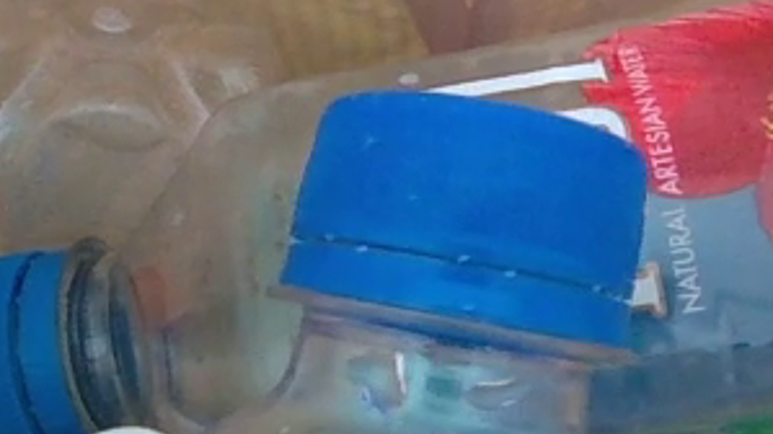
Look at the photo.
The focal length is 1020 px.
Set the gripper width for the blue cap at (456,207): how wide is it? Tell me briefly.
Around 0.7 inches across.

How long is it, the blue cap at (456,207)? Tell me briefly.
I make the blue cap at (456,207) about 1.2 inches.

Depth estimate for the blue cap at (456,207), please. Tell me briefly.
The depth is 3.2 inches.

